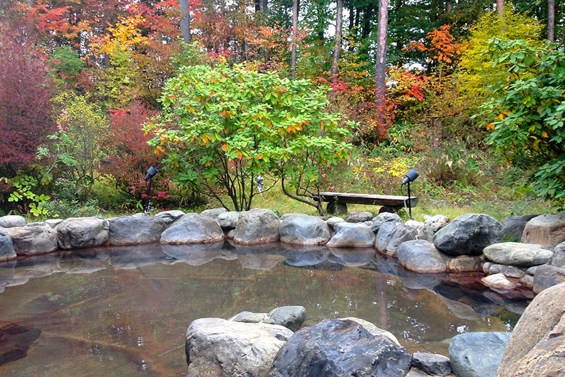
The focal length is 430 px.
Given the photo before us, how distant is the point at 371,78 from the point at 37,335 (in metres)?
14.6

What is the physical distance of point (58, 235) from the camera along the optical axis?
6.68 metres

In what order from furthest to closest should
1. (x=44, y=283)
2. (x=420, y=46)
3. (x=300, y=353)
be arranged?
(x=420, y=46), (x=44, y=283), (x=300, y=353)

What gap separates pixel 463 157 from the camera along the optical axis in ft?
36.0

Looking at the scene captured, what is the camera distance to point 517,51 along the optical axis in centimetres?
554

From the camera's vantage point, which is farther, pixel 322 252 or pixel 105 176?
pixel 105 176

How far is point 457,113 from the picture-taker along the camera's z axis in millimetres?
12000

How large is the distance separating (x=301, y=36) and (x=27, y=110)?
34.7 feet

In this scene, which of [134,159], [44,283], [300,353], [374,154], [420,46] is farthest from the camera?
[420,46]

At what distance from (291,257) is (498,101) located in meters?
3.59

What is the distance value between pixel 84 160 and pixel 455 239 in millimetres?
6915

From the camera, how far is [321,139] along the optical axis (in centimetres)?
711

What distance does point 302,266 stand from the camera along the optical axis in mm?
5902

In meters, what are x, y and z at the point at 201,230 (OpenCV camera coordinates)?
(-1.36, 0.72, 7.24)

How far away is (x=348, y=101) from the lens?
1361 centimetres

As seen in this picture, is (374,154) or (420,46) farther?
(420,46)

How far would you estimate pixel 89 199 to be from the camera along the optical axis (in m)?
8.23

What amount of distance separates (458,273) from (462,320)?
5.42 ft

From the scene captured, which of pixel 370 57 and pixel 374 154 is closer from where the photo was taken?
pixel 374 154

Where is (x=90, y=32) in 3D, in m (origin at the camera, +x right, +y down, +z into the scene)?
(-8.42, -6.82, 18.81)

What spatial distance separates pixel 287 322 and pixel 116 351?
140 cm

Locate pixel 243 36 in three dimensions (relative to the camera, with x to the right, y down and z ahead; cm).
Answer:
(-149, -579, 1631)

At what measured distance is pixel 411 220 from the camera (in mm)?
7000
